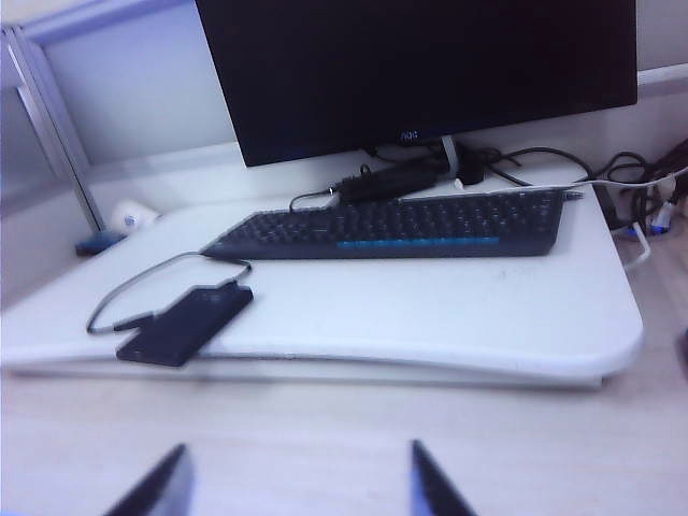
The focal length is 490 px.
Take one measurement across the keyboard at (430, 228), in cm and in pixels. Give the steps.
True span ≈ 42.9 cm
Endpoints: (214, 241), (558, 221)
Span in pixels = √((558 - 214)² + (241 - 221)²) = 345 px
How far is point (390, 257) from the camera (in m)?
0.532
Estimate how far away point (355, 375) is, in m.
0.437
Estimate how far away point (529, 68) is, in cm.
58.2
